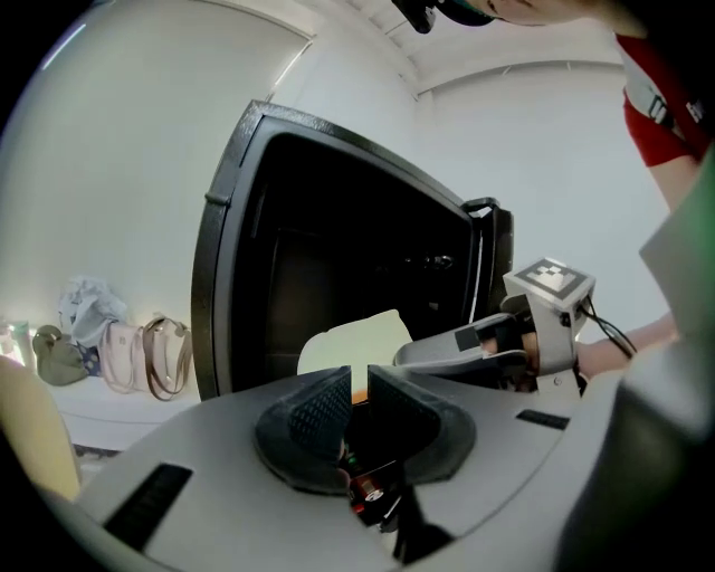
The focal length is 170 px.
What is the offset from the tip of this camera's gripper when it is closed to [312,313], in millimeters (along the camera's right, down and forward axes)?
(-137, 23, 337)

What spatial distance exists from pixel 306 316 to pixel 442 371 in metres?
0.389

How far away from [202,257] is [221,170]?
0.071 m

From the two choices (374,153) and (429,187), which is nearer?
(374,153)

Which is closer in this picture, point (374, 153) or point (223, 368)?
point (223, 368)

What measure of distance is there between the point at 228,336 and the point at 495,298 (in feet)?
1.154

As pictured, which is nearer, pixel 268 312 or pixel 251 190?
pixel 251 190

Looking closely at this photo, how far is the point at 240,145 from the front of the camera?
98 millimetres

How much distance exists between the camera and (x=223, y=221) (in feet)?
0.343

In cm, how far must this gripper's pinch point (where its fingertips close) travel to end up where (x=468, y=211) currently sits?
28.9

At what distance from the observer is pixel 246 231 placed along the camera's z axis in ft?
0.417

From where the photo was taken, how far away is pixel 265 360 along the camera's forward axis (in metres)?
0.393

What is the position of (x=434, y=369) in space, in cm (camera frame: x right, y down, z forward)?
(5.7, 6.5, 11.6)

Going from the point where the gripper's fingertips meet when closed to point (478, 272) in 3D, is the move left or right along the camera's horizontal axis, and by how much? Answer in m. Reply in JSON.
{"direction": "right", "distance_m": 0.204}

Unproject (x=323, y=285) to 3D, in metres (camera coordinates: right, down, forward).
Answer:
(-0.099, 0.000, 0.454)

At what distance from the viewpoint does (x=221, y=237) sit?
4.15 inches

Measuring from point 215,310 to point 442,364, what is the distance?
0.588 feet

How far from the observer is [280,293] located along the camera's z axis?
406 mm

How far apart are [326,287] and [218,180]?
0.374 m

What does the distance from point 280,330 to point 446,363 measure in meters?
0.410

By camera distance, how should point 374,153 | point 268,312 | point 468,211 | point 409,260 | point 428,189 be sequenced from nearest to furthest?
point 374,153, point 428,189, point 468,211, point 409,260, point 268,312

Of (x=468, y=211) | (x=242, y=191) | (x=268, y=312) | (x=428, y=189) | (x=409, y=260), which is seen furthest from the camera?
(x=268, y=312)

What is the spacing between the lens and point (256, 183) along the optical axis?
119 millimetres

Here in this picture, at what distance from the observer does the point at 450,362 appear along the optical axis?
4.24 inches

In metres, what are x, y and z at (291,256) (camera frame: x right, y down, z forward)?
(-0.175, -0.074, 0.408)

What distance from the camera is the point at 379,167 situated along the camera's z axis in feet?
0.532
